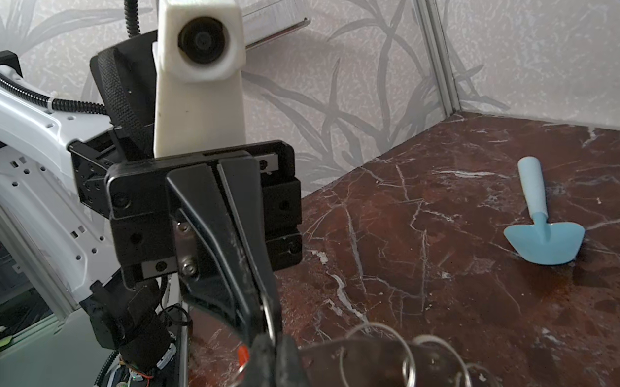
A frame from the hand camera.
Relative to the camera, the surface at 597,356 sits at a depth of 12.5 in.
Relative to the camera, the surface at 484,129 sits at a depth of 28.0 in.
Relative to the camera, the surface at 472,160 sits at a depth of 25.0 in.
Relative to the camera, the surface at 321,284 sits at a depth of 20.0 in.
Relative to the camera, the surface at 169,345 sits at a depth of 18.7 in.
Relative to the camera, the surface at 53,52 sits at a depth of 22.7 in.
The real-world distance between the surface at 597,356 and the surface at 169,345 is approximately 18.4 in.
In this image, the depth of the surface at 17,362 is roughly 24.3 in.
